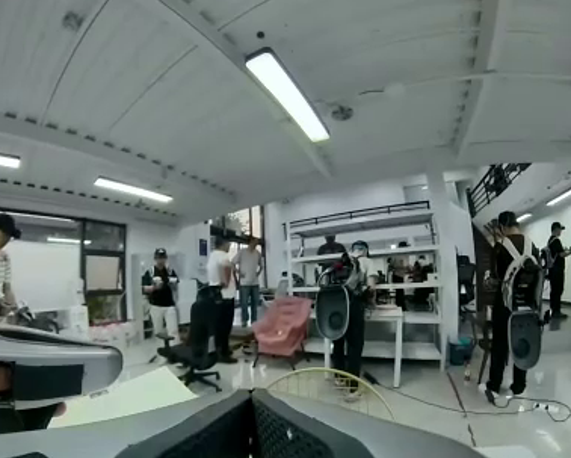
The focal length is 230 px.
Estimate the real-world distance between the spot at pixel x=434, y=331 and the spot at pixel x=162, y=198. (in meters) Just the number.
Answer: 4.39
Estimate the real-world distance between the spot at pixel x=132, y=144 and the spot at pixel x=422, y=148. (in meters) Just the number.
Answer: 3.79
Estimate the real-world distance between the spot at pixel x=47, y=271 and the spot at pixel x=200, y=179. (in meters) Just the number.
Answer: 3.19
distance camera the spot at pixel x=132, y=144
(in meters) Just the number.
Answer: 2.39
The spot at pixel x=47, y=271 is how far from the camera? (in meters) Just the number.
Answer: 2.66
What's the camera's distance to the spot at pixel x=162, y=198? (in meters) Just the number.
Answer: 3.18
